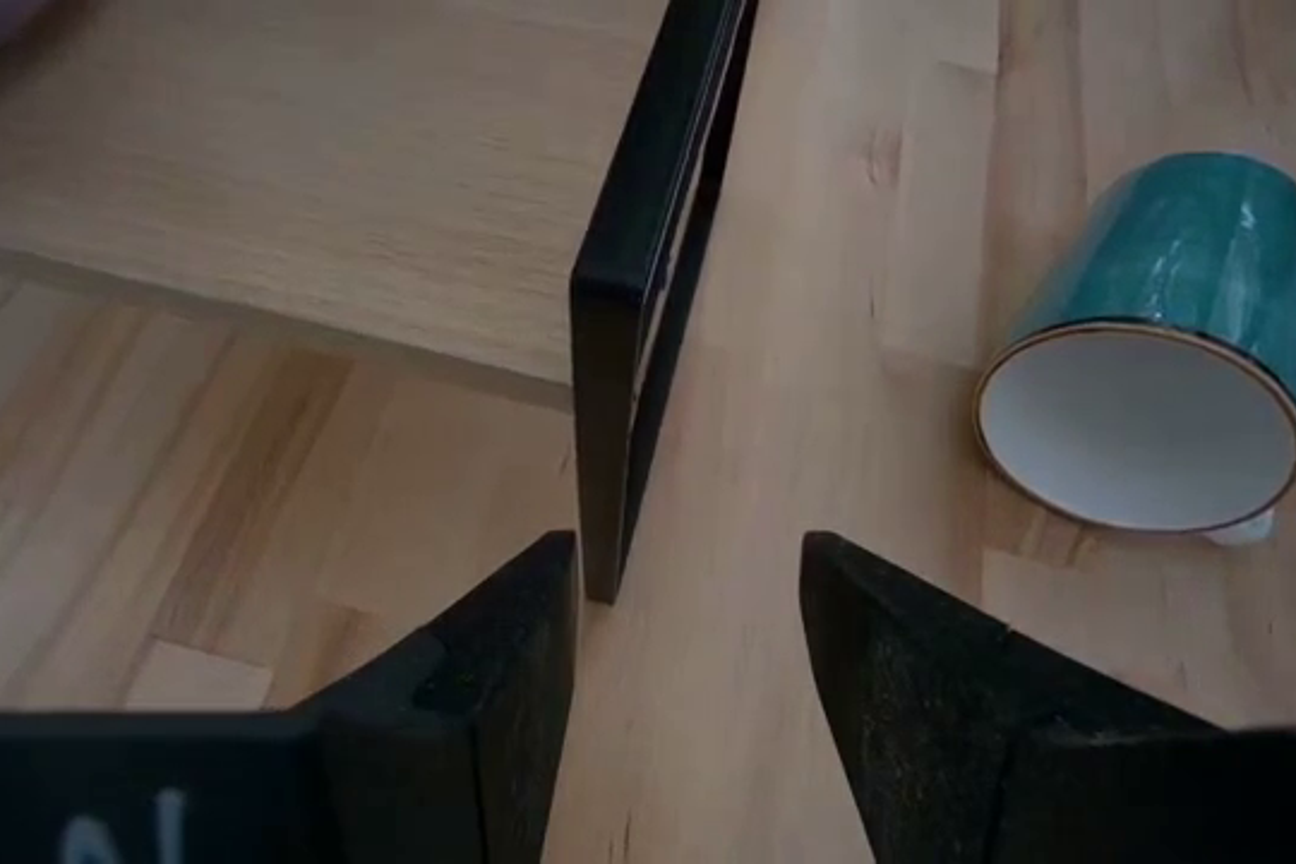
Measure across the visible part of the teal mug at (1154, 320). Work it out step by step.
True size ≈ 13.8 cm
Edges: (1127, 526), (1176, 157)
Size in pixels = sqrt((1176 - 1127)^2 + (526 - 157)^2) = 372 px
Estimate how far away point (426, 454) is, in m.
0.29
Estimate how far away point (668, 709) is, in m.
0.26
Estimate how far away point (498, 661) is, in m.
0.07
